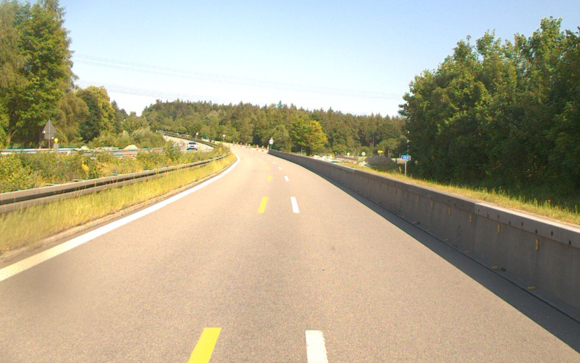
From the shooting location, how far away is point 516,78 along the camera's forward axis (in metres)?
40.3

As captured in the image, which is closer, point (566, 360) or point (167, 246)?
point (566, 360)

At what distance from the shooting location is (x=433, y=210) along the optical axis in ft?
47.0

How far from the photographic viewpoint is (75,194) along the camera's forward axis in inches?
609

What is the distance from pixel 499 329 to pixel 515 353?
0.69 m

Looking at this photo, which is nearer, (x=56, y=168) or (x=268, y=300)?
(x=268, y=300)

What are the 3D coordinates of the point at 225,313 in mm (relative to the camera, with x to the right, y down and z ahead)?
(-603, 1168, 6989)

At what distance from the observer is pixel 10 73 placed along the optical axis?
53.9 meters

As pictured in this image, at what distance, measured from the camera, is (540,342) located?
6.03 meters

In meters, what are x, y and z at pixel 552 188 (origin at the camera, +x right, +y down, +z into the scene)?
(11.69, 0.28, 32.92)

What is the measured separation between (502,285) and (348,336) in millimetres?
2982

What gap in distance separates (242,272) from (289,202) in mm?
11938

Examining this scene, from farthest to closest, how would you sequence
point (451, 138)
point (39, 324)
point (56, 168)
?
point (451, 138)
point (56, 168)
point (39, 324)

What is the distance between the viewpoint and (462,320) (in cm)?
672

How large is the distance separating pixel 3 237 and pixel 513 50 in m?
40.3

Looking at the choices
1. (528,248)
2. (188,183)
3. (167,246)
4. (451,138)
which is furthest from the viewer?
(451,138)

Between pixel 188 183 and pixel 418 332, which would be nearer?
pixel 418 332

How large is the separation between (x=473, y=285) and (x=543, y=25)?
34498 mm

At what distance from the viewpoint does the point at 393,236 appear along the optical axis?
1332cm

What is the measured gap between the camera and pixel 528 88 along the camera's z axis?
127ft

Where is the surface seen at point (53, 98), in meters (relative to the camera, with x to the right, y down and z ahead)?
(-19.05, -6.35, 60.08)

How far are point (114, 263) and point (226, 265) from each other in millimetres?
1544

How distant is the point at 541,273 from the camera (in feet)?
27.0
